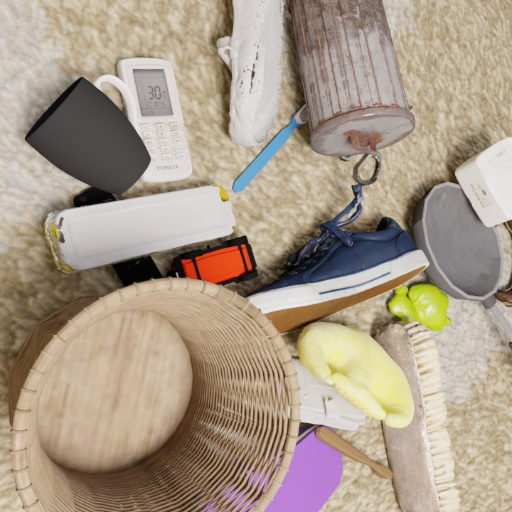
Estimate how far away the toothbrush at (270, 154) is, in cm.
81.5
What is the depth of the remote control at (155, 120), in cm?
71.8
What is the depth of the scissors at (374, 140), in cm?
92.4
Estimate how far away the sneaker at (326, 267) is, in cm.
80.0
